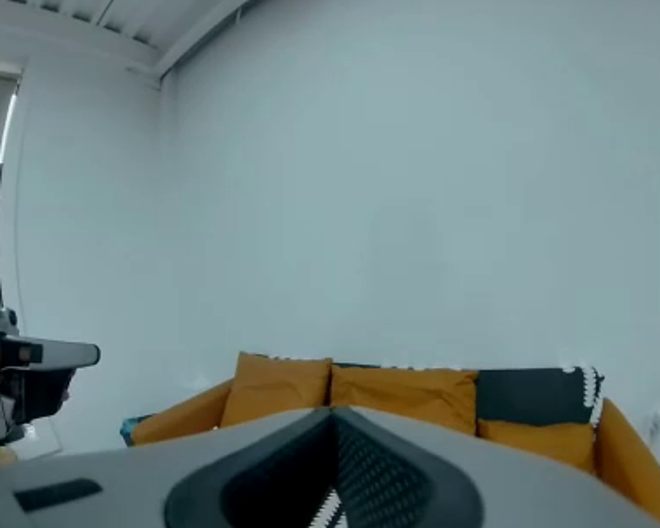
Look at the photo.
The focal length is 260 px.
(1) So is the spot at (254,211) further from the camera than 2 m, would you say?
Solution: no
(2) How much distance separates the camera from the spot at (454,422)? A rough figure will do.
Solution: I'd estimate 0.7 m.
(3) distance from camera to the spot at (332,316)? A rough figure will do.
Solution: That's 1.1 m.
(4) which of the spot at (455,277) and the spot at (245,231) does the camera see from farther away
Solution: Looks like the spot at (245,231).
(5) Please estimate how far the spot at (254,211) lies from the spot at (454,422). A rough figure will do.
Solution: Straight line: 1.2 m.
